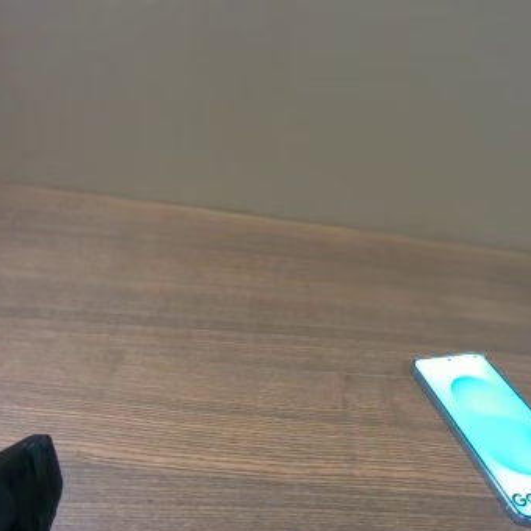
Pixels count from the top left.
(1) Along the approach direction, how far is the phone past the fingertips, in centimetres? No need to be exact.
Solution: Roughly 19 cm.
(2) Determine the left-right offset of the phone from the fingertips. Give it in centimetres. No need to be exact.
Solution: Right 13 cm.
